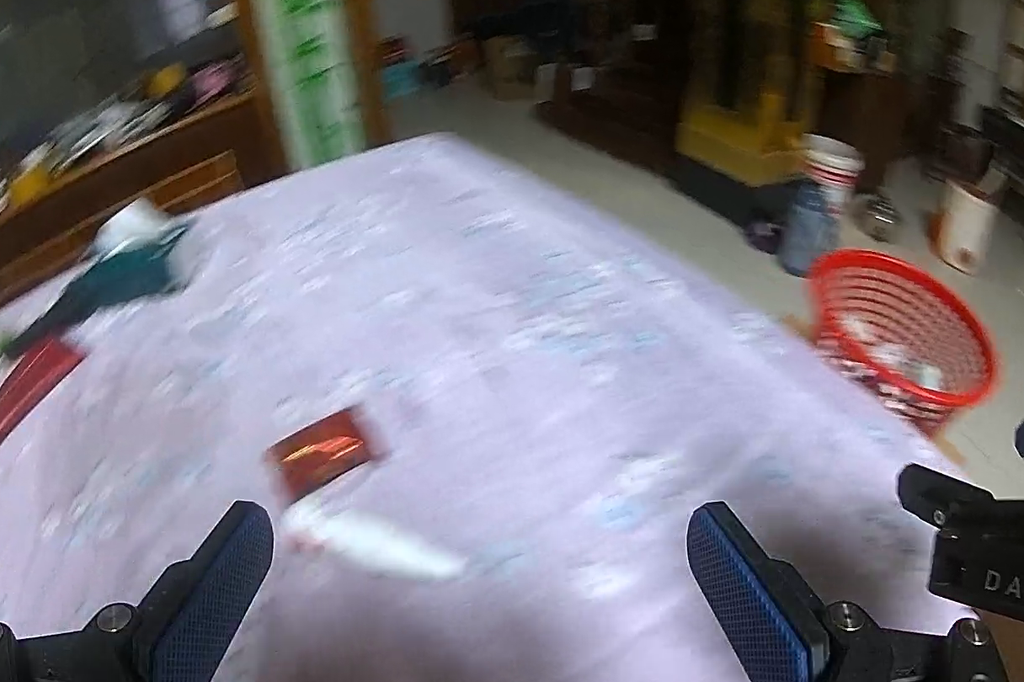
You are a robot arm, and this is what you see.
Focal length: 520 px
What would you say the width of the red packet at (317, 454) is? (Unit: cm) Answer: 3.7 cm.
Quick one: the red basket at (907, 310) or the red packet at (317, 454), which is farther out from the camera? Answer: The red basket.
